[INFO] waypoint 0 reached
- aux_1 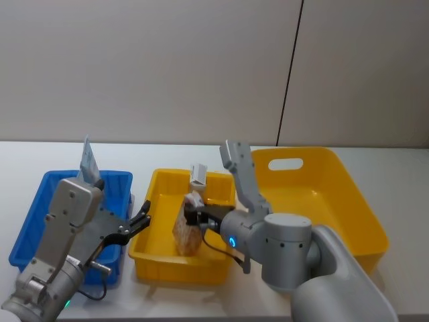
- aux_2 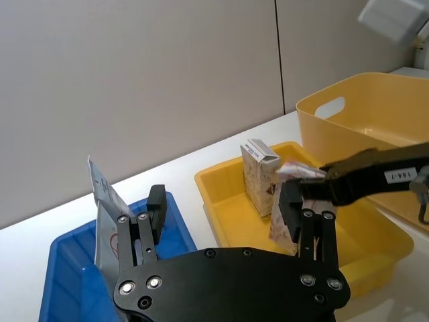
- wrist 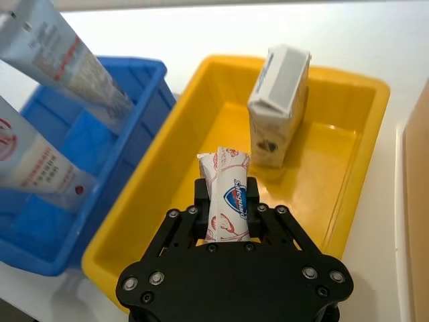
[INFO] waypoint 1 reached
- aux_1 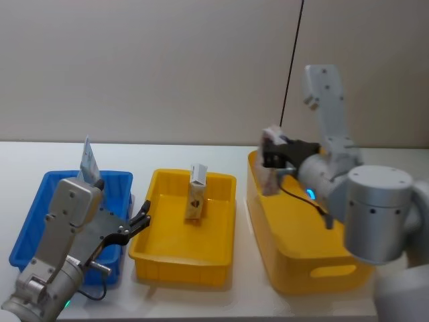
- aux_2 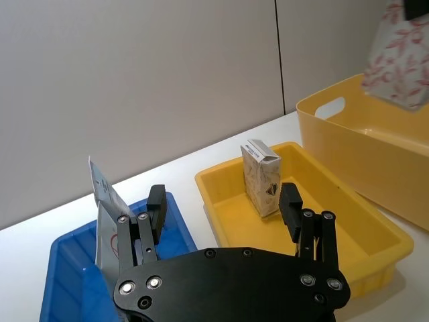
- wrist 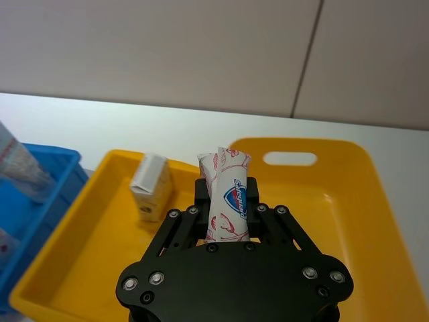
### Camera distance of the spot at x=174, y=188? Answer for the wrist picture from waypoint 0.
Measured from the camera, the spot at x=174, y=188 is 28.5 centimeters away.

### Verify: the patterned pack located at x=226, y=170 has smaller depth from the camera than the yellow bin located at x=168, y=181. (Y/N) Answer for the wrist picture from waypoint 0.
Y

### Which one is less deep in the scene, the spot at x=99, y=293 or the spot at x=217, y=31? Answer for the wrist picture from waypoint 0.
Depth-wise, of the spot at x=99, y=293 and the spot at x=217, y=31, the nearer is the spot at x=99, y=293.

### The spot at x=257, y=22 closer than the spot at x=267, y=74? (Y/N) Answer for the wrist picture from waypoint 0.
N

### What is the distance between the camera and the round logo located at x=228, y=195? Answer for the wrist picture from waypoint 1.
Seen from the camera, the round logo located at x=228, y=195 lies at a depth of 16.1 centimeters.

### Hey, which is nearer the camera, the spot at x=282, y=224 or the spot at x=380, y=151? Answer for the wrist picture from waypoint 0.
Of the spot at x=282, y=224 and the spot at x=380, y=151, the shallower in depth is the spot at x=282, y=224.

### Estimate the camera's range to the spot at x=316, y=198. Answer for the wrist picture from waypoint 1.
In camera coordinates, the spot at x=316, y=198 has a depth of 45.6 centimeters.

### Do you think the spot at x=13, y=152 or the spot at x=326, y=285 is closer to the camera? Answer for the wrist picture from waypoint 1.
Of the spot at x=326, y=285 and the spot at x=13, y=152, the one nearer the lens is the spot at x=326, y=285.

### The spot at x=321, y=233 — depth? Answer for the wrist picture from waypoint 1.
Relative to the camera, the spot at x=321, y=233 sits at a depth of 41.8 centimeters.

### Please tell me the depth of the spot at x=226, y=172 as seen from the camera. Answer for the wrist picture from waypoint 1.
Measured from the camera, the spot at x=226, y=172 is 16.8 centimeters away.

